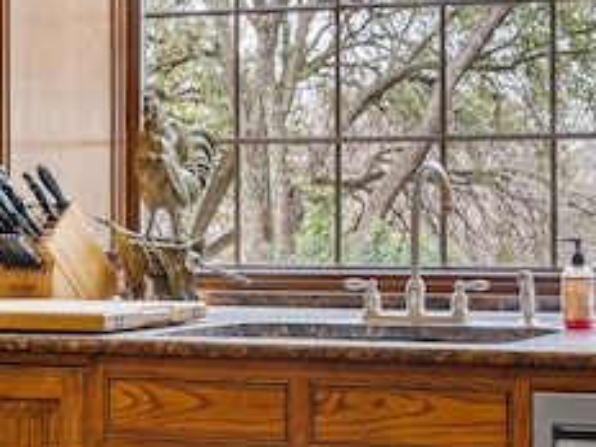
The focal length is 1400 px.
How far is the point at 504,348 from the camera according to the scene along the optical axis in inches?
97.9

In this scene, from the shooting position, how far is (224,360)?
2709 millimetres

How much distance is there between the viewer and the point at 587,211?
3.34 m

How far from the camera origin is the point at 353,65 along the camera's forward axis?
361 cm

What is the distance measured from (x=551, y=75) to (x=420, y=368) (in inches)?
43.9

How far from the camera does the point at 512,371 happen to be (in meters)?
2.47

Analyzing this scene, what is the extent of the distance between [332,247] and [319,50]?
1.69ft

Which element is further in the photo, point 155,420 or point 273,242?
point 273,242

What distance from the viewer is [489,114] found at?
11.3ft

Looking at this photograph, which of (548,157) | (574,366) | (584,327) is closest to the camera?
(574,366)

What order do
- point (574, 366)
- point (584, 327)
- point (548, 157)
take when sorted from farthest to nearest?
point (548, 157) → point (584, 327) → point (574, 366)

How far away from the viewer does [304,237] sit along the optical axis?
11.9 ft

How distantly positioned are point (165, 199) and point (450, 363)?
1.19 metres

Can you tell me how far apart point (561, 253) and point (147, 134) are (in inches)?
41.2

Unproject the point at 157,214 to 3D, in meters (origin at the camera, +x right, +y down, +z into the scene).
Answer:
(-0.36, -0.02, 3.78)

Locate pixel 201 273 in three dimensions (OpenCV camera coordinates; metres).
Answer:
(-0.24, 0.13, 3.64)

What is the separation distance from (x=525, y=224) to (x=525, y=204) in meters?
0.05

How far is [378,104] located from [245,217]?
1.52 feet

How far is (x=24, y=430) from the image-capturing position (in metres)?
2.90

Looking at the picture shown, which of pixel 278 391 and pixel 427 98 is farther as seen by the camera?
pixel 427 98

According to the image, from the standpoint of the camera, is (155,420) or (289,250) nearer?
(155,420)

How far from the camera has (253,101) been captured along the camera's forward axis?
12.2ft

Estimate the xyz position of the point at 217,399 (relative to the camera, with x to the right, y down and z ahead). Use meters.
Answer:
(-0.15, 0.34, 2.72)
